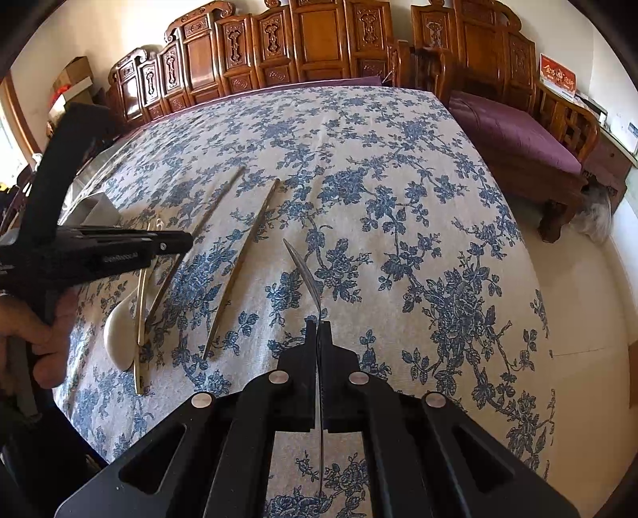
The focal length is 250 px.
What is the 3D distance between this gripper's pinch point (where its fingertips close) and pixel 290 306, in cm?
5.9

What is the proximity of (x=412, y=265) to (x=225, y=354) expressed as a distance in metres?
0.161

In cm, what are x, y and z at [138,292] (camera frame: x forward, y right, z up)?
(18.4, -16.7, -2.2)

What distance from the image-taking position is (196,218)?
0.846 ft

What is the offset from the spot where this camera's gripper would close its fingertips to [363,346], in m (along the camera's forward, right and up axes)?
(0.030, 0.030, -0.016)

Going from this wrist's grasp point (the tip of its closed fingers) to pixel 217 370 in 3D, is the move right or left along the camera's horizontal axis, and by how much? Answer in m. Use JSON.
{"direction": "left", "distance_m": 0.075}

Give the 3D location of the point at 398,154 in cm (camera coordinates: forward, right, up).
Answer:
(28.6, 10.7, 15.1)

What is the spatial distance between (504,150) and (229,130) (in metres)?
0.787

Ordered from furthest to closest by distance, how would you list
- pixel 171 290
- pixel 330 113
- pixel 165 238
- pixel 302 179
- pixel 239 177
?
pixel 330 113 → pixel 239 177 → pixel 302 179 → pixel 171 290 → pixel 165 238

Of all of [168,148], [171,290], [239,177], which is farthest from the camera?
[168,148]

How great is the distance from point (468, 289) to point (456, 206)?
10.0 centimetres

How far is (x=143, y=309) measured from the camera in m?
0.181

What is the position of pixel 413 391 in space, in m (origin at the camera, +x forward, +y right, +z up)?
(0.136, 0.062, -0.080)

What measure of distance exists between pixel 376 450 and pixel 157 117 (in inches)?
76.26

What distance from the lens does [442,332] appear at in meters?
0.156

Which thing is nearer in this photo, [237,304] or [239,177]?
[237,304]

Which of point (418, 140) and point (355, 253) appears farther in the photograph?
point (418, 140)

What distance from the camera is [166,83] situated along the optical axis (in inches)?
39.84

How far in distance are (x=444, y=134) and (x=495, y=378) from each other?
0.358m

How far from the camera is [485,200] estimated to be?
0.736ft

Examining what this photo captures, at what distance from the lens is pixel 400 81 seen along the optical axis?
0.520 meters

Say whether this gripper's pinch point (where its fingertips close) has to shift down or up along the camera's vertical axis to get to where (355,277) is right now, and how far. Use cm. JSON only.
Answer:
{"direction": "up", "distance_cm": 3.0}

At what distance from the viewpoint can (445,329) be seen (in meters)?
0.156

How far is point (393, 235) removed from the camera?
210mm

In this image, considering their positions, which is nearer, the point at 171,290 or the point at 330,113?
the point at 171,290

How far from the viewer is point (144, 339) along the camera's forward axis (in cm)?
17.4

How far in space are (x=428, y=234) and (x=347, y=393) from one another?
0.578ft
